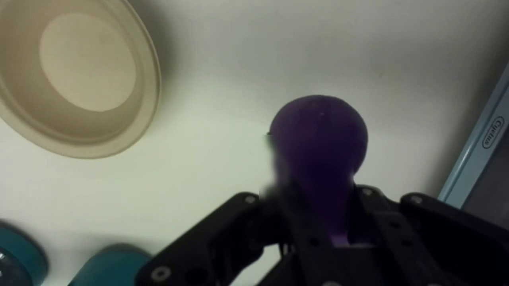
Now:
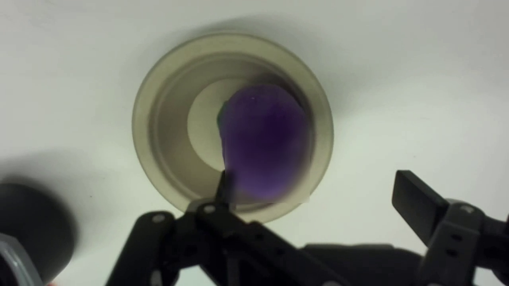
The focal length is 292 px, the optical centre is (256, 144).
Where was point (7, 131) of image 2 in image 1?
out of view
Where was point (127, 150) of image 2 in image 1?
out of view
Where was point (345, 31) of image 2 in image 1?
[201, 21]
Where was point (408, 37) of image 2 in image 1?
[256, 43]
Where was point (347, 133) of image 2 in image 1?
[194, 115]
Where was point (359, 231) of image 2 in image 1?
[196, 204]
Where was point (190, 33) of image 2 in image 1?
out of view
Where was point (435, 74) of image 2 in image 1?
[275, 84]
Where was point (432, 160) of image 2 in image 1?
[264, 159]
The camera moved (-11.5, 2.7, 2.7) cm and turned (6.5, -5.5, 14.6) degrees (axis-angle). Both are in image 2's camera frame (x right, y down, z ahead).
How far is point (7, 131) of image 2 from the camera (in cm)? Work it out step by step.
Match in image 1: out of view, so can't triangulate
Depth ~ 27.7 cm
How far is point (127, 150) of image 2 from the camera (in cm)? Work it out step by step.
Match in image 1: out of view, so can't triangulate
Depth ~ 27.7 cm
